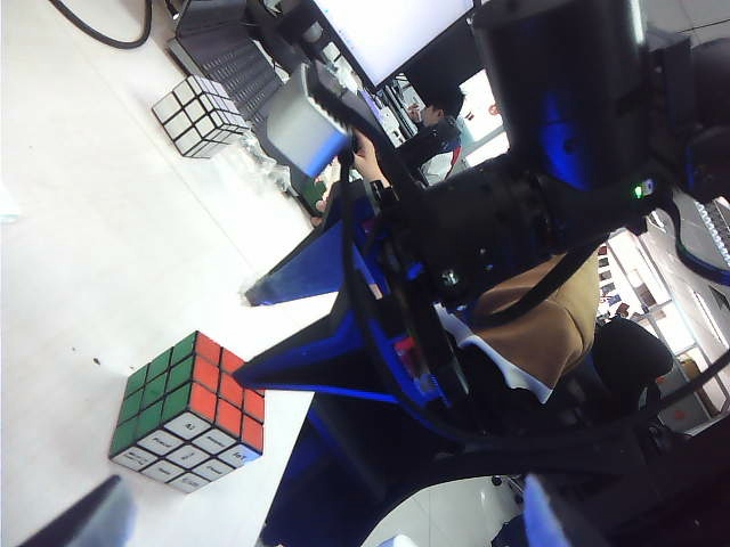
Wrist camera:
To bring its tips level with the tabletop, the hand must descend 19 centimeters.
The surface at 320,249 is 15 centimeters above the tabletop.
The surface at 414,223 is 20 centimeters above the tabletop.
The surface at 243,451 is 5 centimeters above the tabletop.
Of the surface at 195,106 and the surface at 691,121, the surface at 691,121 is higher.
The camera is 24 centimeters above the tabletop.
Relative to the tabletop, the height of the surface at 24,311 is 0 centimeters.
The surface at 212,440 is 5 centimeters above the tabletop.
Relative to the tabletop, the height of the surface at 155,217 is 0 centimeters.
